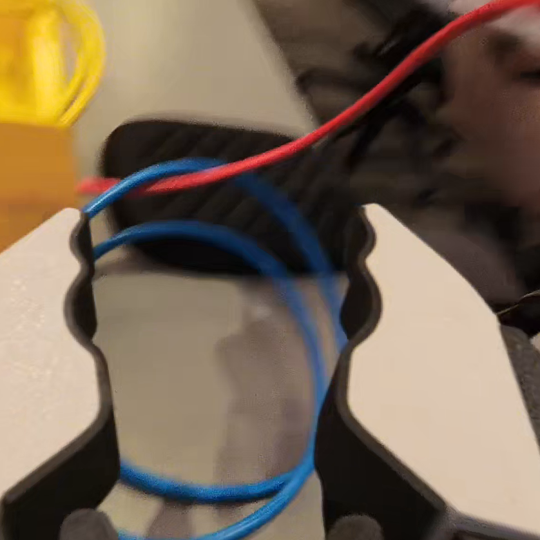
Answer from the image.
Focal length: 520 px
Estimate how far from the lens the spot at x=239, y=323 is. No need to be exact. It's 29 centimeters away.
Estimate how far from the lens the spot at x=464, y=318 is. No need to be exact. It's 9 centimeters away.
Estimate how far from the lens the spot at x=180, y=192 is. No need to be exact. It's 30 centimeters away.
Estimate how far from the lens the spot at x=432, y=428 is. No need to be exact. It's 7 centimeters away.
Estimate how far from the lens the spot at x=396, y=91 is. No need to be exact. It's 158 centimeters away.
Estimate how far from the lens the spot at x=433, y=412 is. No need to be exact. It's 8 centimeters away.
